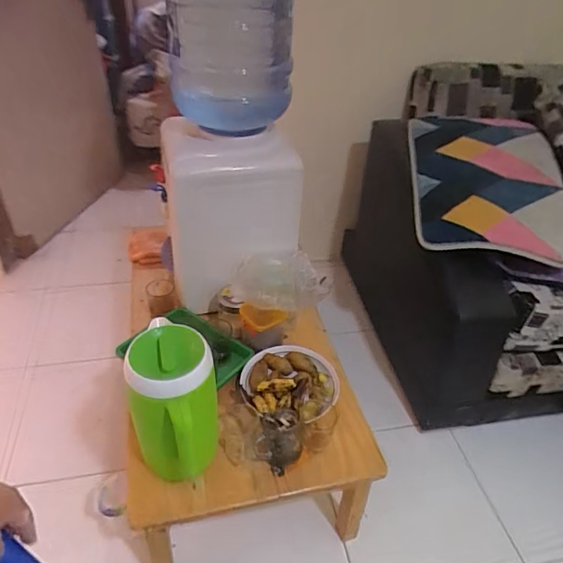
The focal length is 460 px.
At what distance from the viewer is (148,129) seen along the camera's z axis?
210.5 centimetres

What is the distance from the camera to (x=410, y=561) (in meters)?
1.063

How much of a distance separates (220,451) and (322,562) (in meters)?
0.366

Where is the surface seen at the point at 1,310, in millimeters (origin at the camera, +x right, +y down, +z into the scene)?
(-977, 102, 1607)

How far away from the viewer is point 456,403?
48.58 inches

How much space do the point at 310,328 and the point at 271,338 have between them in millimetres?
102

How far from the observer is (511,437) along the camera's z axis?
4.143 feet

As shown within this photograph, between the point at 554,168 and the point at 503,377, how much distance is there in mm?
552

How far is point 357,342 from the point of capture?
1.454 m

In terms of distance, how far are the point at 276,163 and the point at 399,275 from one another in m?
0.439

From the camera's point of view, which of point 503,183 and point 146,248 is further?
point 146,248

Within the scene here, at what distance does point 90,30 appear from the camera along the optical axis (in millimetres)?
1761

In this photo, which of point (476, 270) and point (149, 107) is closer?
point (476, 270)

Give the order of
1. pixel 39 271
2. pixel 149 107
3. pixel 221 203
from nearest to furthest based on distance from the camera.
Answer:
pixel 221 203, pixel 39 271, pixel 149 107

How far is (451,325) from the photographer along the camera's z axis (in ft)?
3.846

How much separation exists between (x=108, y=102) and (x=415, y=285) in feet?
5.220

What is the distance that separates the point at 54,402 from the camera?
53.68 inches

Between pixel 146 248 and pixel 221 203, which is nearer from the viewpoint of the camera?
pixel 221 203

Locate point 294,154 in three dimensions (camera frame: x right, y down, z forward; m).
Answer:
(0.029, -0.290, 1.050)

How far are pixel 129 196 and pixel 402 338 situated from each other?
1408 mm

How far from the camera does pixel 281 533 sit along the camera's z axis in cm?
106.0

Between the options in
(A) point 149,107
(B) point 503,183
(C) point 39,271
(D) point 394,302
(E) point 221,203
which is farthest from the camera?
(A) point 149,107

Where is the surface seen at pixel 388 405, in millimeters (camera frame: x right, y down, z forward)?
(313, 363, 1343)
